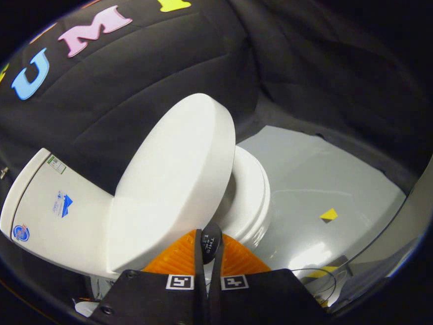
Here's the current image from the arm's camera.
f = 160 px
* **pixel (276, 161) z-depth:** 731 millimetres
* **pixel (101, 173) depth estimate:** 747 millimetres
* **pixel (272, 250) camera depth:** 452 millimetres
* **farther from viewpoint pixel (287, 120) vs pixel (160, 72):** Pixel (287, 120)
